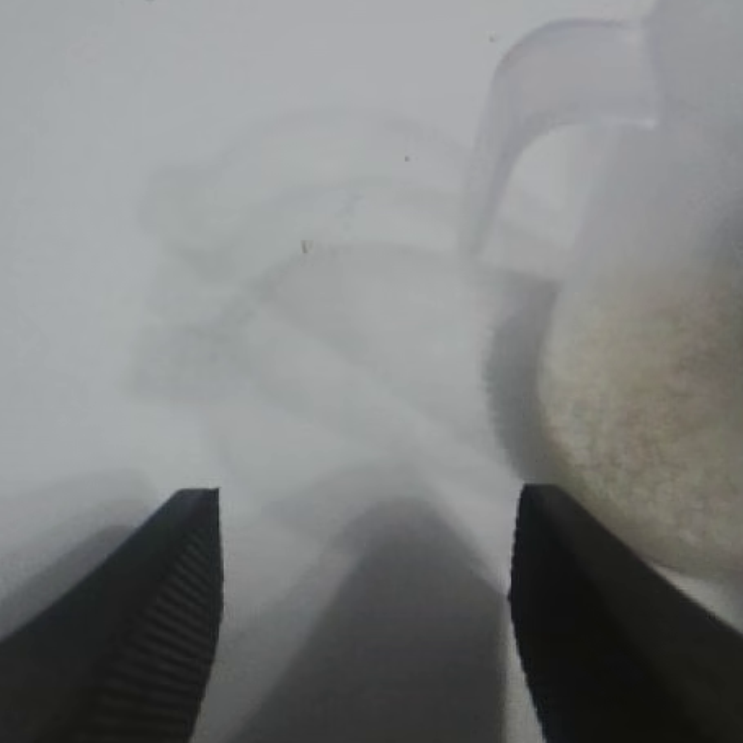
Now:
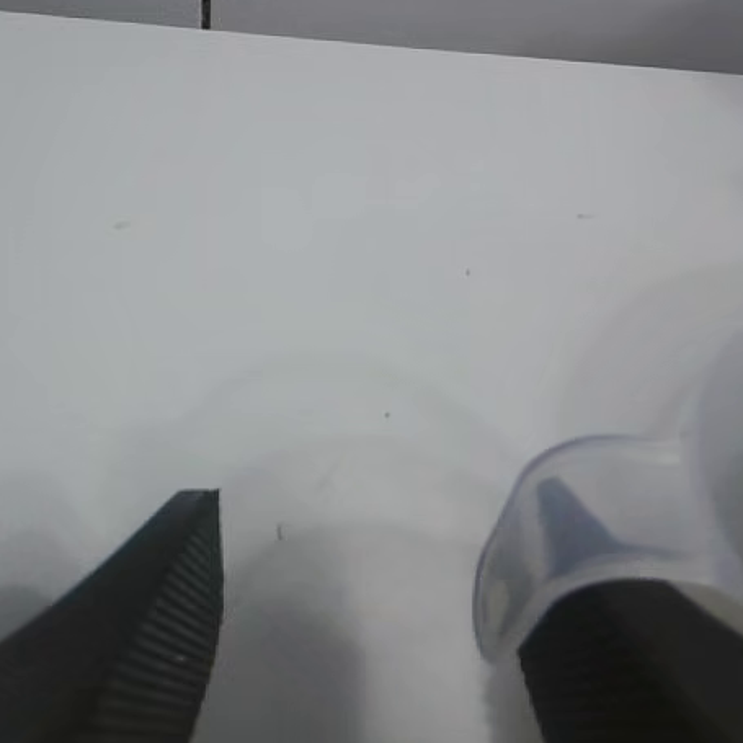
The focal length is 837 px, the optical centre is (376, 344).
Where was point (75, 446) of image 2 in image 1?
[116, 185]
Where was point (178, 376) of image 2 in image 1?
[209, 130]
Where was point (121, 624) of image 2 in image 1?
on the gripper
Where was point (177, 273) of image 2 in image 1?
[206, 45]
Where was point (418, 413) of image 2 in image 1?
[438, 165]
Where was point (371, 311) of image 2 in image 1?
[395, 78]
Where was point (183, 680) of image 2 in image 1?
on the gripper
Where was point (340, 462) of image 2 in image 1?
[362, 202]
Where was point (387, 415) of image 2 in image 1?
[408, 165]
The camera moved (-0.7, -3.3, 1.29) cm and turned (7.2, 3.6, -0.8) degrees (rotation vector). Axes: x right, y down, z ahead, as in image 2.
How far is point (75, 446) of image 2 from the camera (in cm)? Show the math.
In image 1: (116, 185)
Lens distortion: small
Without the rotation = (116, 185) rotated by (-7.2, -3.6, 0.8) degrees = (63, 286)
Disparity in y = 286 − 446 = -160 px
Pixels from centre = 286 − 344 = -58 px
Depth = (focal length × move down − pixels from centre × move ahead) ÷ disparity = (837 × (-3.3) − (-58) × 1.29) ÷ (-160) = (-2762.1 − (-74.82)) ÷ (-160) = -2687.28 ÷ (-160) = 16.8 cm
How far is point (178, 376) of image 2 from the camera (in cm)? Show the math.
In image 1: (209, 130)
Lens distortion: small
Without the rotation = (209, 130) rotated by (-7.2, -3.6, 0.8) degrees = (160, 234)
Disparity in y = 234 − 376 = -142 px
Pixels from centre = 234 − 344 = -110 px
Depth = (focal length × move down − pixels from centre × move ahead) ÷ disparity = (837 × (-3.3) − (-110) × 1.29) ÷ (-142) = (-2762.1 − (-141.9)) ÷ (-142) = -2620.2 ÷ (-142) = 18.5 cm
